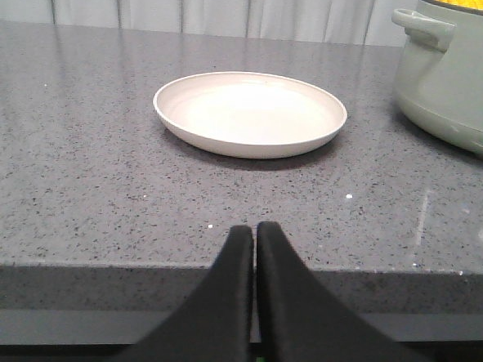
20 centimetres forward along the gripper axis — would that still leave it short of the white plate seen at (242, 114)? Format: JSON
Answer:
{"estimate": true}
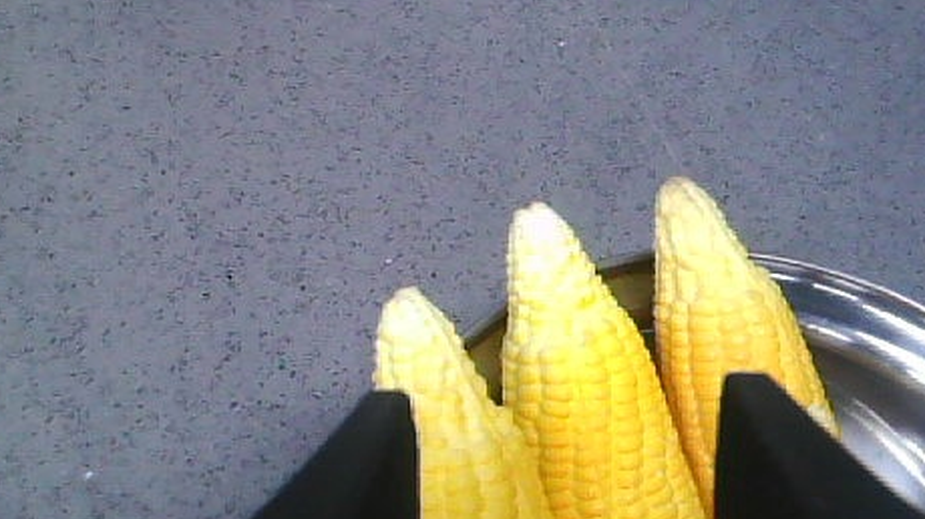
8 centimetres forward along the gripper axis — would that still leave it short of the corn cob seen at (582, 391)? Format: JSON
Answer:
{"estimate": true}
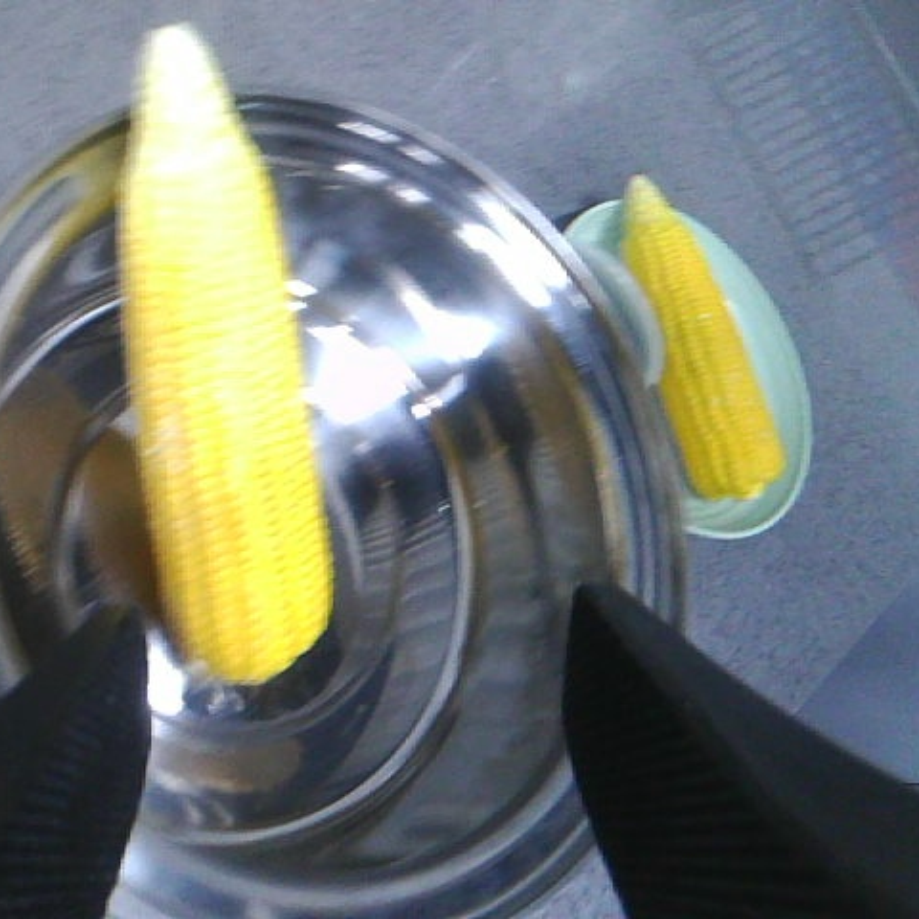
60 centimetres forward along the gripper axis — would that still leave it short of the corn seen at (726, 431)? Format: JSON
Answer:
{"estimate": false}
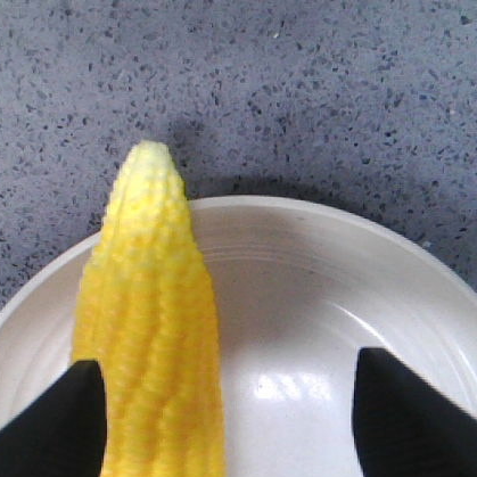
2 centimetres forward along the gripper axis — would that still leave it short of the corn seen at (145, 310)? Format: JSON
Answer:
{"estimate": true}
